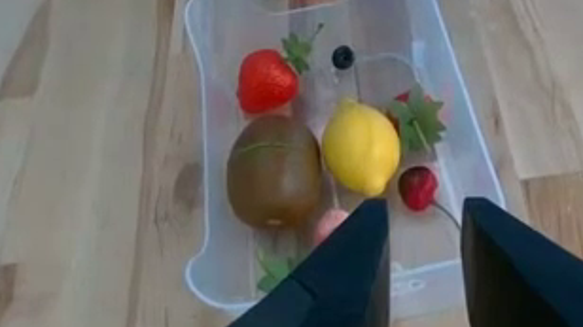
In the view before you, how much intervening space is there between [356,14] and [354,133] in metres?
0.14

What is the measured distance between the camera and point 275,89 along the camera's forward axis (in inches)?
15.19

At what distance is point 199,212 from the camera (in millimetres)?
380

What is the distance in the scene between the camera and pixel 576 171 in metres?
0.34

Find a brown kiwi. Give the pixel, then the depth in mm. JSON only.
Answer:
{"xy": [273, 172], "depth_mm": 331}

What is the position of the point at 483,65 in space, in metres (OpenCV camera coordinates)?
(0.130, -0.066, 0.398)

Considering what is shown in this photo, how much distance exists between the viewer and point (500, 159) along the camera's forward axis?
0.36 meters

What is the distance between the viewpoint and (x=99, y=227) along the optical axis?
0.39 metres

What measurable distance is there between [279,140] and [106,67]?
0.18 m

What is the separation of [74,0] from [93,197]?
19.0cm

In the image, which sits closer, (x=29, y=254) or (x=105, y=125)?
(x=29, y=254)

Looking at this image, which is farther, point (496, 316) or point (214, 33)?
point (214, 33)

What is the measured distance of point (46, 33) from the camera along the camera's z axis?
0.49 metres

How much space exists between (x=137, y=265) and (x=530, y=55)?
0.926ft

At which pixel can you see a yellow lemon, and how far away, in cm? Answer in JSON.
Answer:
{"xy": [362, 146], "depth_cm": 32.6}

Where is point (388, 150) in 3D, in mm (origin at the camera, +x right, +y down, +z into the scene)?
(54, -7, 329)

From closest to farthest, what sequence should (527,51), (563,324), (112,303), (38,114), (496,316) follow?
(563,324)
(496,316)
(112,303)
(527,51)
(38,114)

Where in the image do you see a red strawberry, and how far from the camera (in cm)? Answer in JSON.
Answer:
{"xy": [264, 78], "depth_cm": 38.4}

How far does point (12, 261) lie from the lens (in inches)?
15.24

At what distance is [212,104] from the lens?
0.42m
